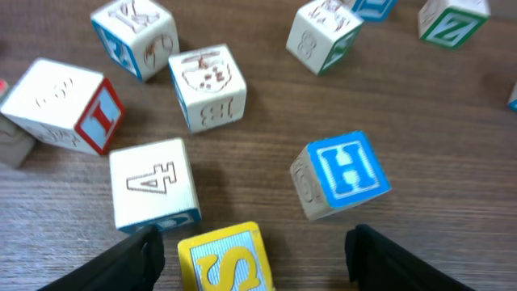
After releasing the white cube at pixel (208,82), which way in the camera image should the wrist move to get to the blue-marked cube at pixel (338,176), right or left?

Right.

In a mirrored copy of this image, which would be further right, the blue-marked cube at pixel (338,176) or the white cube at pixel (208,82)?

The white cube.

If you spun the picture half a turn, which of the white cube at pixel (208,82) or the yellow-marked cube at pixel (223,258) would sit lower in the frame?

The white cube.

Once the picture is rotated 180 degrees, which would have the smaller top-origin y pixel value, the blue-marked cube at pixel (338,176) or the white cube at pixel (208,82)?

The blue-marked cube.

